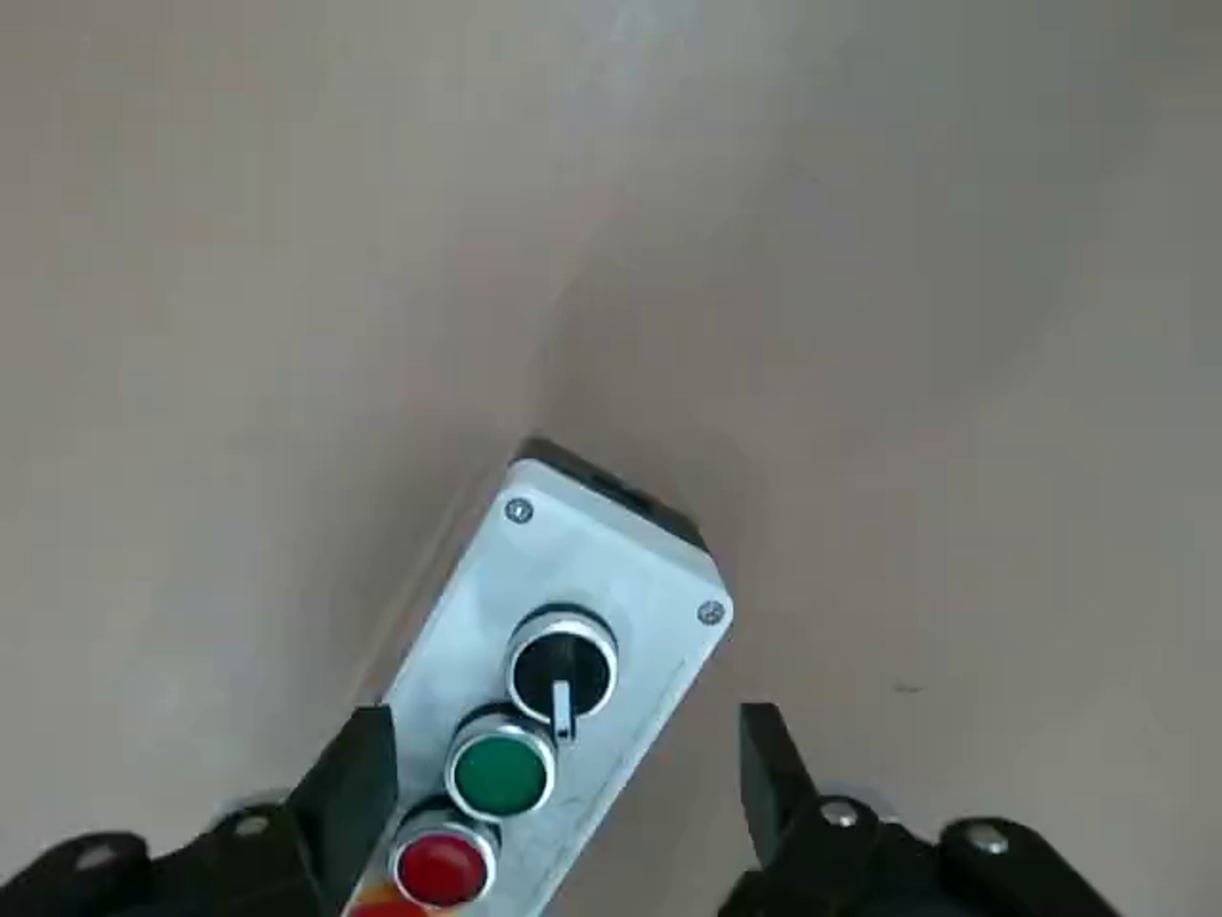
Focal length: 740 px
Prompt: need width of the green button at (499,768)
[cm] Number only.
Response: 2

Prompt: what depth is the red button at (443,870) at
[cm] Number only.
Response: 20

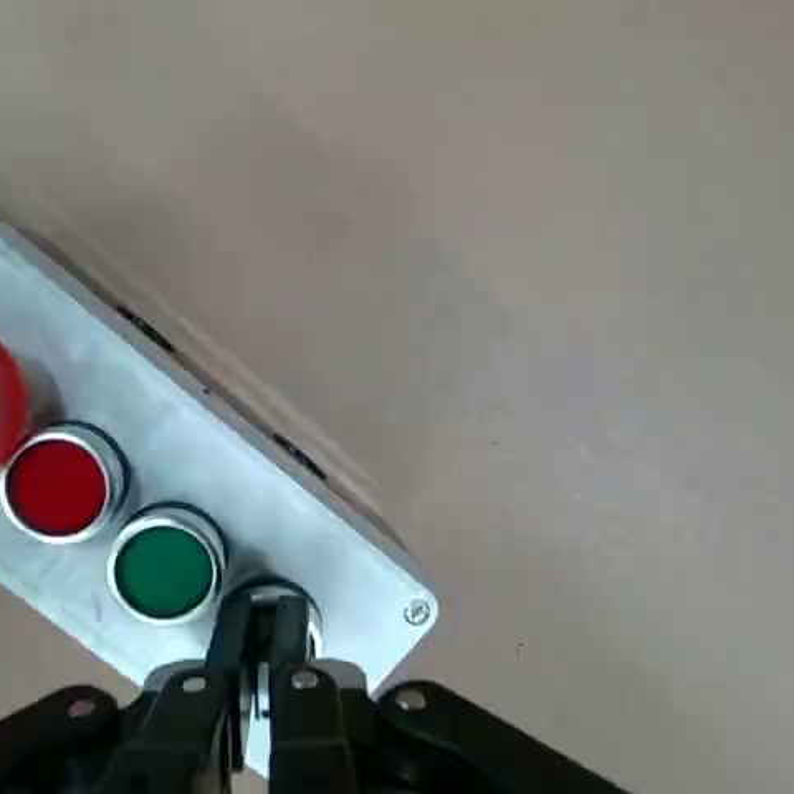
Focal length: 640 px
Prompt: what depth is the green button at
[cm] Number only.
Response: 16

